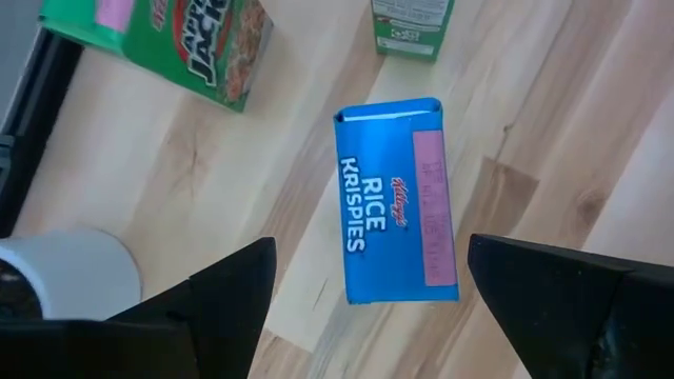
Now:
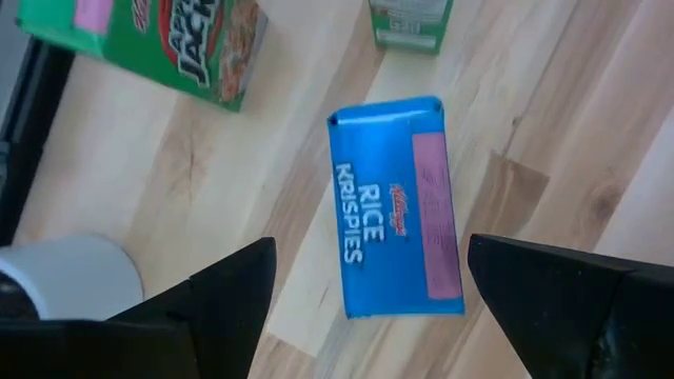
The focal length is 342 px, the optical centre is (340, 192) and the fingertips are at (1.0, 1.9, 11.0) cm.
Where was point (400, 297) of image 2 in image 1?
[399, 284]
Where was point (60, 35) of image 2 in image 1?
[83, 31]
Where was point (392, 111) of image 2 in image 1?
[394, 110]
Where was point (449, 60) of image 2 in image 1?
[445, 68]
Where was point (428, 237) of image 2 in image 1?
[426, 227]
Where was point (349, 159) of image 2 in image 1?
[353, 154]
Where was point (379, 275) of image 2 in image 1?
[380, 263]
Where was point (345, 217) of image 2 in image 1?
[349, 208]
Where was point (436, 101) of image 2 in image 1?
[436, 102]
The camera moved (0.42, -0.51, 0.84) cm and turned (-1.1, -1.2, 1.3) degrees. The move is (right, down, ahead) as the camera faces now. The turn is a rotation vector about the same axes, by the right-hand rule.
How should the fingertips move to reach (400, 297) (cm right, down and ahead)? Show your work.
Match in image 1: (399, 284)
Lens distortion: small
Without the rotation = (399, 284) rotated by (1.1, 1.2, -1.3) degrees = (408, 276)
Disparity in y = 276 - 297 = -21 px
Pixels from centre = 276 - 192 = 84 px
Depth = (focal length · move down - pixels from centre · move ahead) / disparity = (342 · (-0.51) - 84 · 0.84) / (-21) = (-174.42 - 70.56) / (-21) = -244.98 / (-21) = 11.7 cm
Right of the camera = (x - centre x) · depth / focal length = (400 - 340) · 11.7 / 342 = 2.1 cm
Down from the camera = (y - centre y) · depth / focal length = (297 - 192) · 11.7 / 342 = 3.6 cm
From the fingertips = (right, down, depth) - fingertips = (2.1, 3.6, 11.7) - (1.0, 1.9, 11.0) = (1.1, 1.7, 0.7) cm
If I closed now, would that point be between the fingertips? no
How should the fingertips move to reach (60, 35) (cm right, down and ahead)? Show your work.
Match in image 1: (83, 31)
Lens distortion: small
Without the rotation = (83, 31) rotated by (1.1, 1.2, -1.3) degrees = (88, 31)
Disparity in x = 88 - 60 = 28 px
Pixels from centre = 88 - 340 = -252 px
Depth = (focal length · move right - pixels from centre · move ahead) / disparity = (342 · 0.42 - (-252) · 0.84) / 28 = (143.64 - (-211.68)) / 28 = 355.32 / 28 = 12.7 cm
Right of the camera = (x - centre x) · depth / focal length = (60 - 340) · 12.7 / 342 = -10.4 cm
Down from the camera = (y - centre y) · depth / focal length = (35 - 192) · 12.7 / 342 = -5.8 cm
From the fingertips = (right, down, depth) - fingertips = (-10.4, -5.8, 12.7) - (1.0, 1.9, 11.0) = (-11.4, -7.7, 1.7) cm
If I closed now, would that point be between the fingertips? no
